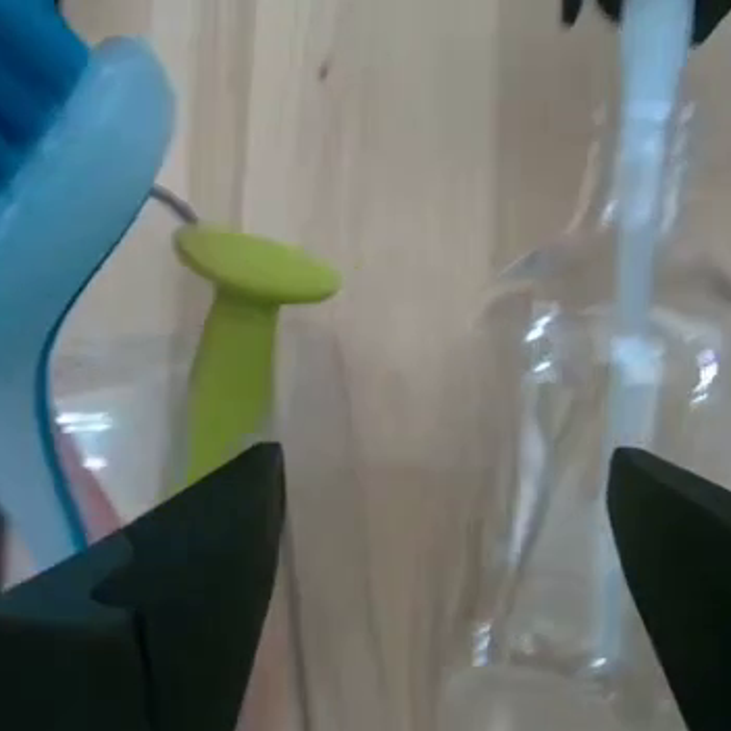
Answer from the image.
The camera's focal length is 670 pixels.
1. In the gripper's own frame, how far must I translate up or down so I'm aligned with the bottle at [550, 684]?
101 millimeters down
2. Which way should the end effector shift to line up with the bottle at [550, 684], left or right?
Right
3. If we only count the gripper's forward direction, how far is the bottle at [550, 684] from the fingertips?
57 millimeters
